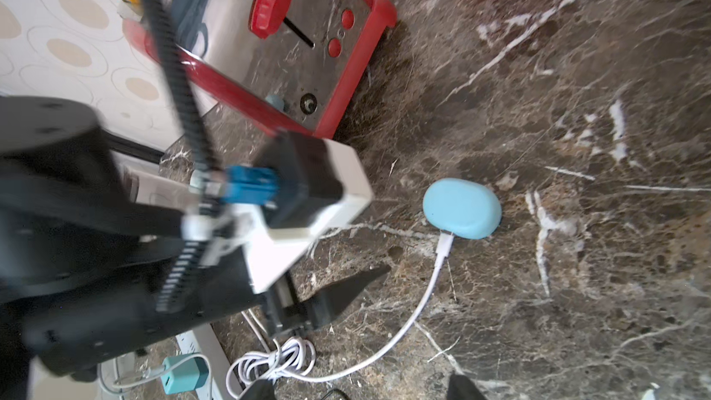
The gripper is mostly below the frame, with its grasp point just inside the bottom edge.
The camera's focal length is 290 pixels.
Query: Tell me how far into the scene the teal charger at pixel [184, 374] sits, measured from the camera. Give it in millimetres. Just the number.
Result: 366
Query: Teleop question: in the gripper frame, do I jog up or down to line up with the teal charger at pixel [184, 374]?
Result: down
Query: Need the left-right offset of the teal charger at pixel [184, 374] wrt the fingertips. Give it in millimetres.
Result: left 228
